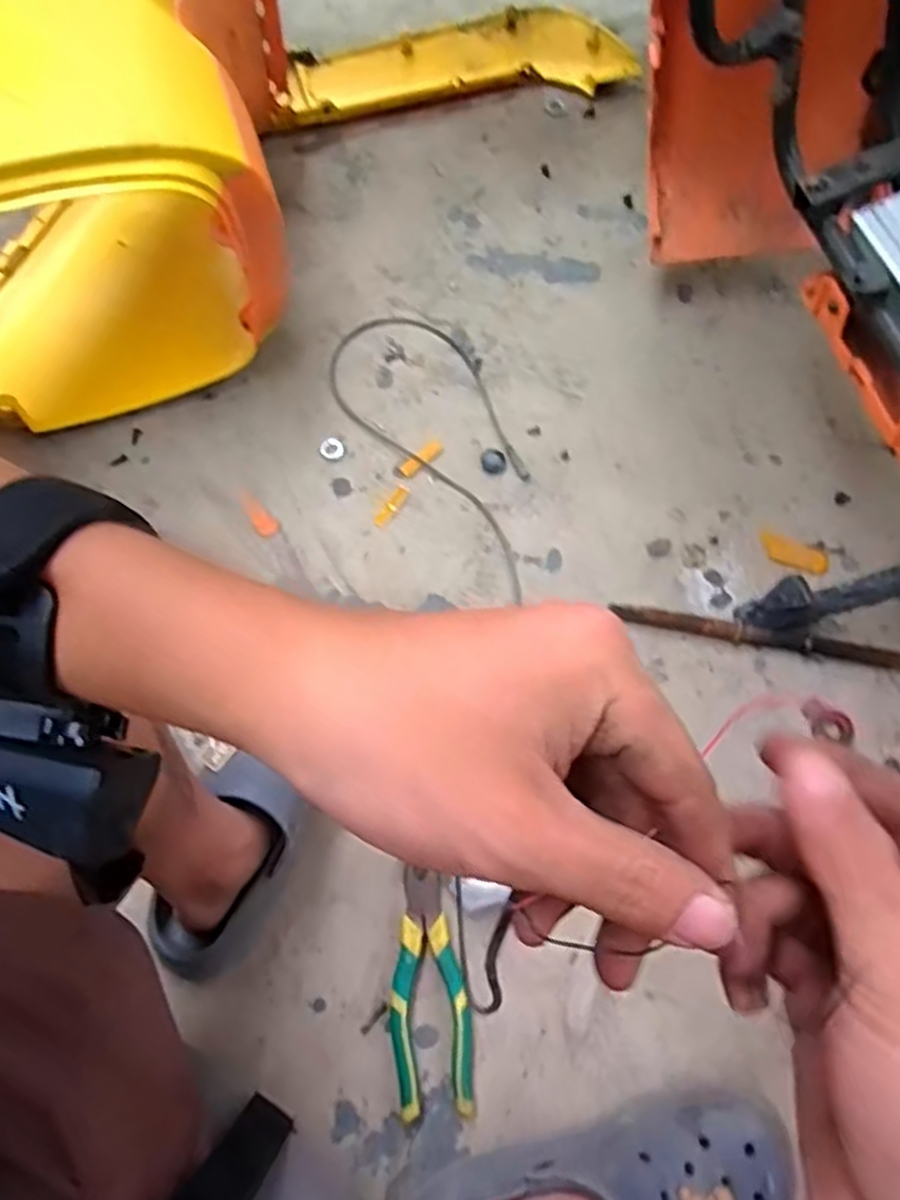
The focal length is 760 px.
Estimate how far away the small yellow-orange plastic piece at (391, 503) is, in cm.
72.1
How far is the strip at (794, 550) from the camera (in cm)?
71.6
